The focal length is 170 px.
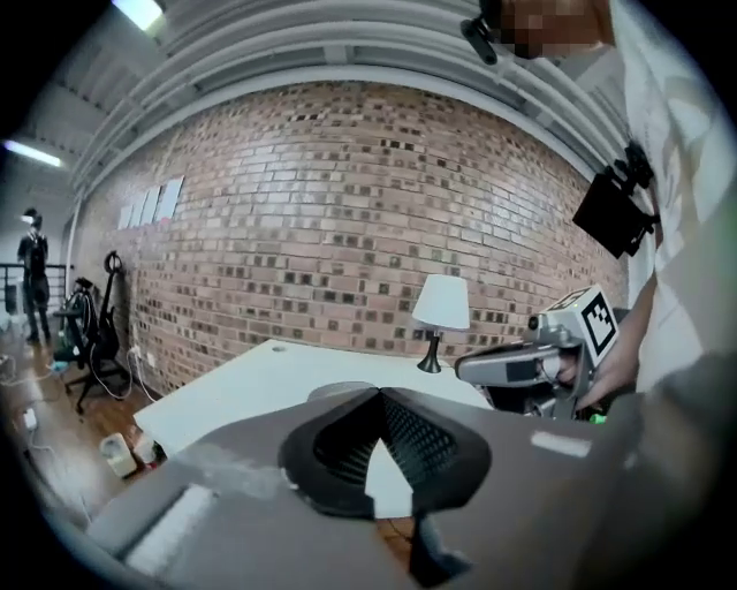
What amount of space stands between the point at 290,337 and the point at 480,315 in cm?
88.1

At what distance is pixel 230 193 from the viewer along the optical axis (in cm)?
67.0

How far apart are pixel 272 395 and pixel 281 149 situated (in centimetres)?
107.3

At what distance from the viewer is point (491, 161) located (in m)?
0.713

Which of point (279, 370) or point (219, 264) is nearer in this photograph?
point (279, 370)

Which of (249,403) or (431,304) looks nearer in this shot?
(249,403)

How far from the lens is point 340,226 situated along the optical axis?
2.311ft

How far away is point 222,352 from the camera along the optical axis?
70.6 centimetres

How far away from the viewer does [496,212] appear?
0.726 meters

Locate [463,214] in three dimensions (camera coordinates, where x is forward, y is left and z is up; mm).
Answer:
(721, -431, 390)

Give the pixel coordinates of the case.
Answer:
(336, 393)

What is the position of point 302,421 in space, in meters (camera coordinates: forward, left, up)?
(0.065, 0.031, -0.056)

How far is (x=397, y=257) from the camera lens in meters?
0.720

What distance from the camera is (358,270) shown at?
71.6 centimetres

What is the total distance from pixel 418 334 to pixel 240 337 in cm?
83.9

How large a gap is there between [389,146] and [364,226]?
45.2cm

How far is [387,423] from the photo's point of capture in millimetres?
95

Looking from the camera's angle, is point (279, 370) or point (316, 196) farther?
point (316, 196)
